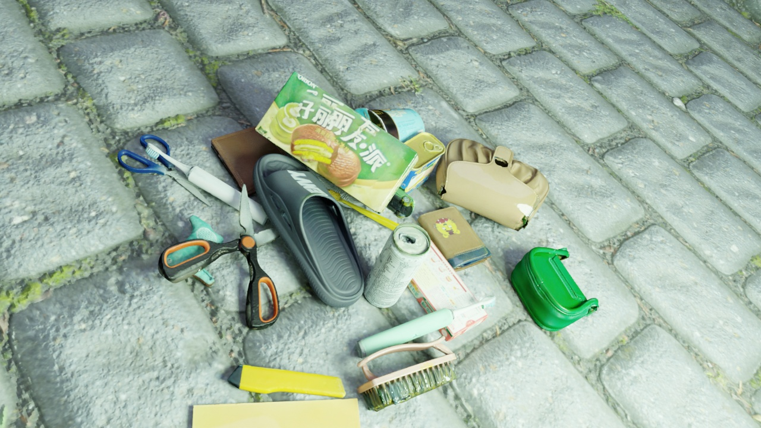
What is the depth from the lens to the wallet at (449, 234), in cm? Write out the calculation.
Edge pixels: (433, 210), (475, 265)
True size parallel to the image plane ≈ 11.7 cm
Size in the image = √((475 - 433)² + (265 - 210)²) = 69 px
Focal length ≈ 550 px
Distance = focal length × true size / size in the image = 550 × 11.7 / 69 = 93.3 cm
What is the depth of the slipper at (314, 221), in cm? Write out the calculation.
Edge pixels: (267, 154), (358, 300)
True size parallel to the image plane ≈ 25.7 cm
Size in the image = √((358 - 267)² + (300 - 154)²) = 172 px
Distance = focal length × true size / size in the image = 550 × 25.7 / 172 = 82.2 cm
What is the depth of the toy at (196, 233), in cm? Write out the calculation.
Edge pixels: (191, 215), (210, 286)
True size parallel to the image plane ≈ 10.4 cm
Size in the image = √((210 - 191)² + (286 - 215)²) = 73 px
Distance = focal length × true size / size in the image = 550 × 10.4 / 73 = 78.4 cm
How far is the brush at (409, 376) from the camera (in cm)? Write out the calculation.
Edge pixels: (357, 390), (454, 353)
True size parallel to the image plane ≈ 14.1 cm
Size in the image = √((454 - 357)² + (390 - 353)²) = 104 px
Distance = focal length × true size / size in the image = 550 × 14.1 / 104 = 74.6 cm
